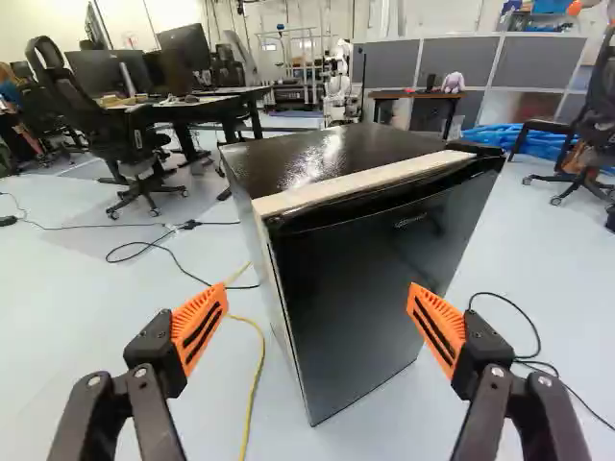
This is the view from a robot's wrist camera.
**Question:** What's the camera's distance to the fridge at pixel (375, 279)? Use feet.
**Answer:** 1.4 feet

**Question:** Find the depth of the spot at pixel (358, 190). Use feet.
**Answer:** 1.1 feet

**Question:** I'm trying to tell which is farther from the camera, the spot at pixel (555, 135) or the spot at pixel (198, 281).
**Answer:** The spot at pixel (555, 135)

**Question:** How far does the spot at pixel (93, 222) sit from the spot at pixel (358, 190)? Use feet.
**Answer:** 7.9 feet

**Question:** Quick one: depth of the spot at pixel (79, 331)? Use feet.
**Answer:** 3.4 feet

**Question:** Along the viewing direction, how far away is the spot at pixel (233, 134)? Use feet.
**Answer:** 6.8 feet

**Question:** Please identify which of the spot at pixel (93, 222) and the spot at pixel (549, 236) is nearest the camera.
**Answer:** The spot at pixel (549, 236)

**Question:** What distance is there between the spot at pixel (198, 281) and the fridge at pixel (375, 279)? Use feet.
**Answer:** 3.7 feet

